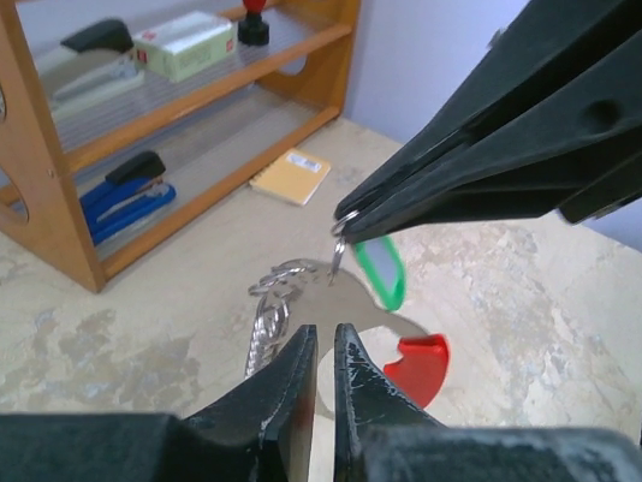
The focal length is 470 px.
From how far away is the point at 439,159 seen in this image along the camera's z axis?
13.3cm

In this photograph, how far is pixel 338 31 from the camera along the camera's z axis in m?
0.677

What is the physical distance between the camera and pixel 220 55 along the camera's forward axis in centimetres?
56.8

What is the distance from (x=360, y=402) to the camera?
0.083 metres

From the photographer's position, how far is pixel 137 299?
499mm

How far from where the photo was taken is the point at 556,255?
0.623m

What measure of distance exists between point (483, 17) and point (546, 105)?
24.45 inches

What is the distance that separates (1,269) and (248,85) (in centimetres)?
49.4

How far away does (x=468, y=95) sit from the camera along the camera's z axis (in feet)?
0.417

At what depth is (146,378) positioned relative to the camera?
17.24 inches

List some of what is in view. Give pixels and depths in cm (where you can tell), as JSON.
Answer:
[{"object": "keyring", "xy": [421, 368]}, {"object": "keys", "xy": [382, 272], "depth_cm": 17.7}]

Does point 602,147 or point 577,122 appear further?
point 602,147

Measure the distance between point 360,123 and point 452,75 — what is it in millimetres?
199

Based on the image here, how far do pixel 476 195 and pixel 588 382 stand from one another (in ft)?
1.417

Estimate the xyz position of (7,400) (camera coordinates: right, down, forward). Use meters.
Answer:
(-0.267, 0.137, 0.410)

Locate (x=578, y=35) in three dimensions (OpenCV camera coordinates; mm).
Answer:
(62, -49, 109)

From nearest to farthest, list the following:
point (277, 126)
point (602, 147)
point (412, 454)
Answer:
point (412, 454) → point (602, 147) → point (277, 126)

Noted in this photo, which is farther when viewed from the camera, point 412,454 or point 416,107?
point 416,107
